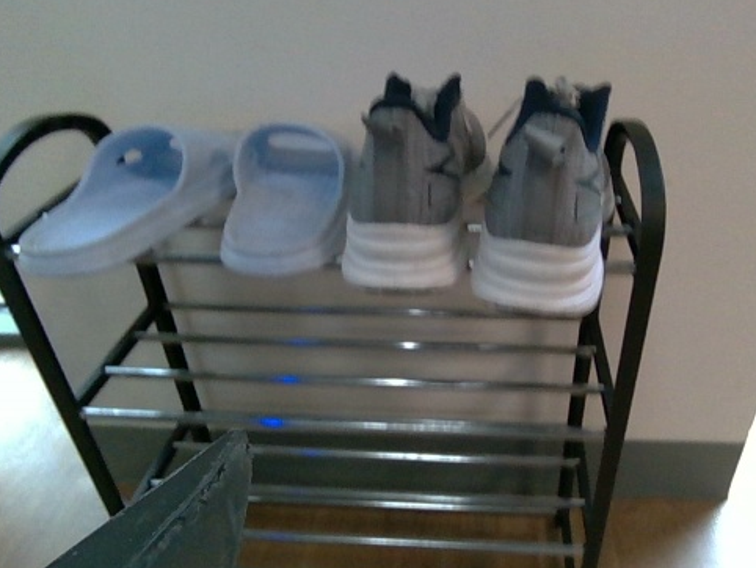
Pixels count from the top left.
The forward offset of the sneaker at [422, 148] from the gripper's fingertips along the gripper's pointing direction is 298 mm.
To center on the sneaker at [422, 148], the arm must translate left.
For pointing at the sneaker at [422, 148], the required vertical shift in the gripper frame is down.
